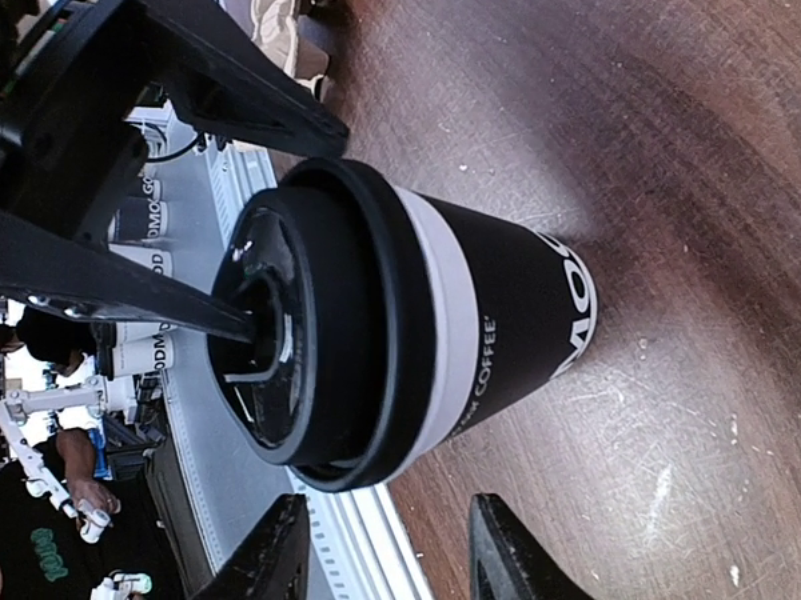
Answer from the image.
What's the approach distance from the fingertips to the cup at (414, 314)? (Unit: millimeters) The axial distance from the jaws to the cup at (414, 314) is 14 mm.
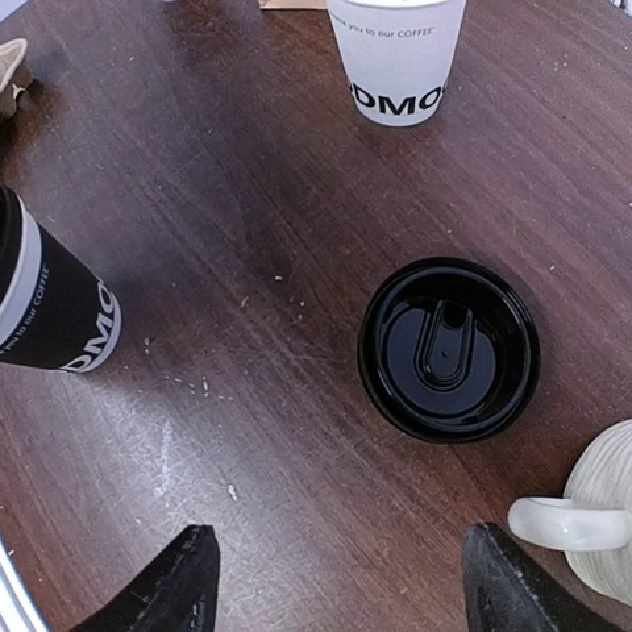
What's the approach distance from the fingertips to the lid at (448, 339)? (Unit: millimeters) The axial distance from the jaws to the lid at (448, 339) is 130 mm.
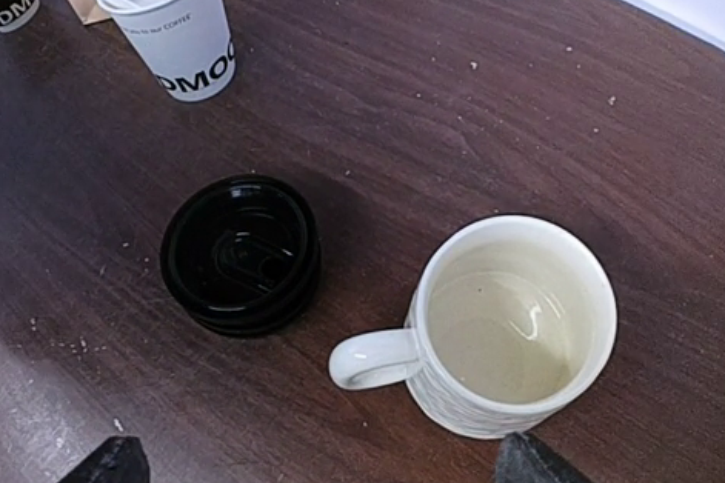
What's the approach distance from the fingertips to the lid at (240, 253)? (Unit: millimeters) The axial distance from the jaws to the lid at (240, 253) is 195 mm.
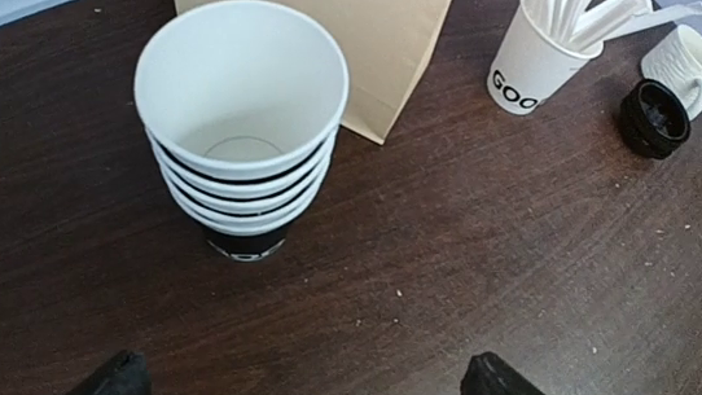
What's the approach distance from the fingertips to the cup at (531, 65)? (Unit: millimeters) The axial distance from the jaws to the cup at (531, 65) is 289 mm.
